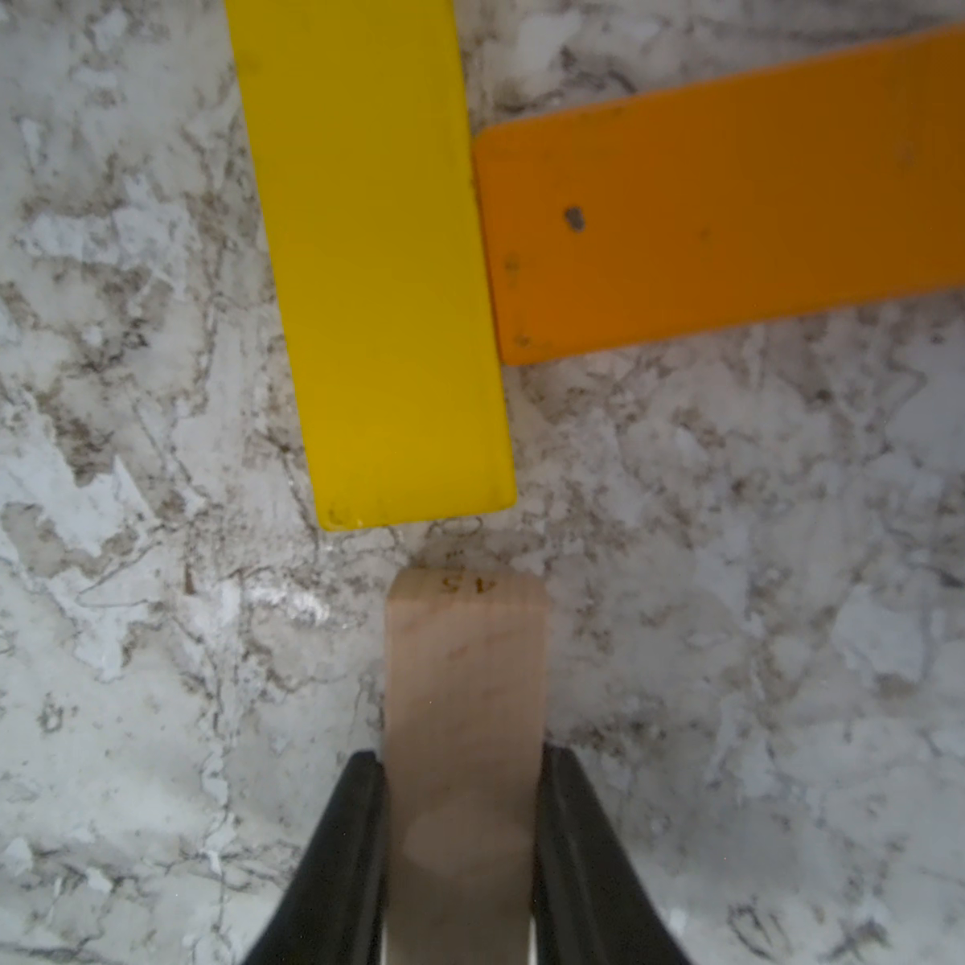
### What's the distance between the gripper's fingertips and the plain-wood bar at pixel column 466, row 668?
Approximately 2.8 cm

